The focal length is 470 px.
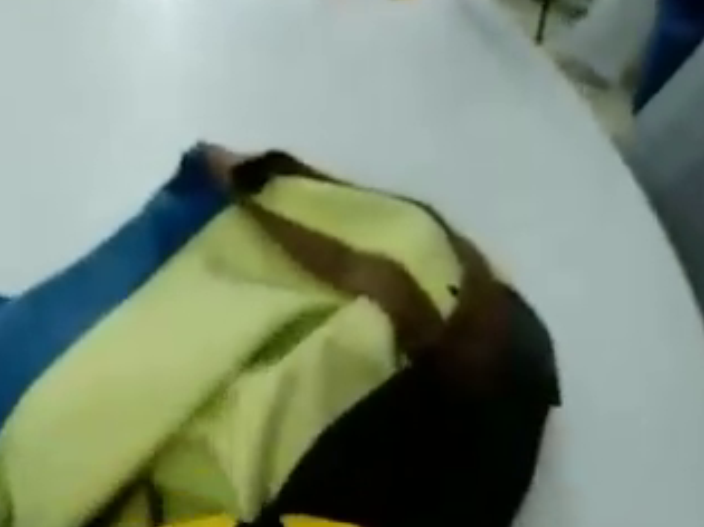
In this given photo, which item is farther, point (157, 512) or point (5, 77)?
point (5, 77)

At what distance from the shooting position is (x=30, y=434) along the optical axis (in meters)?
0.123

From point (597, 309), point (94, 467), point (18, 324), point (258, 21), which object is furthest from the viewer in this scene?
point (258, 21)

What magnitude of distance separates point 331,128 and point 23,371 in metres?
0.200

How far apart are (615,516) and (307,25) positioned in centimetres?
35.4

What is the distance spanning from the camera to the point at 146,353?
15.1cm

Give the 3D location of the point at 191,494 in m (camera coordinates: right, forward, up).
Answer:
(-0.049, 0.132, -0.074)

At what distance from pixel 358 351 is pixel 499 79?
241 mm

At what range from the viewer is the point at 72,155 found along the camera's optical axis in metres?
0.242

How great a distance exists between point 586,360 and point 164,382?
7.32 inches

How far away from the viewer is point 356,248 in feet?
0.658

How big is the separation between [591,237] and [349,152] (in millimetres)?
142

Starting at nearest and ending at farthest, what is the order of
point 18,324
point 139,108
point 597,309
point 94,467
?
point 94,467 → point 18,324 → point 597,309 → point 139,108

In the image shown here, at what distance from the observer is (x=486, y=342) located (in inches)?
6.56

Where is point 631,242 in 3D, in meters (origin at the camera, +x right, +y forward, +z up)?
(0.167, 0.246, 0.016)

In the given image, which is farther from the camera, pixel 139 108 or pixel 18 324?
pixel 139 108

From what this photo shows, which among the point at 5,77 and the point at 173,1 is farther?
the point at 173,1

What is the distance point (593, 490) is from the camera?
6.85 inches

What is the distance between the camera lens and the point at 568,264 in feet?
0.760

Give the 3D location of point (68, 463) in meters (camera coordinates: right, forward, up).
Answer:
(-0.087, 0.120, -0.063)

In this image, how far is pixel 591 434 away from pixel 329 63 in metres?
0.261

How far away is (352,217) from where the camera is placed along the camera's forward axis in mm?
211

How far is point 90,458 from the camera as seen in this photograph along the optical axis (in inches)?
4.84
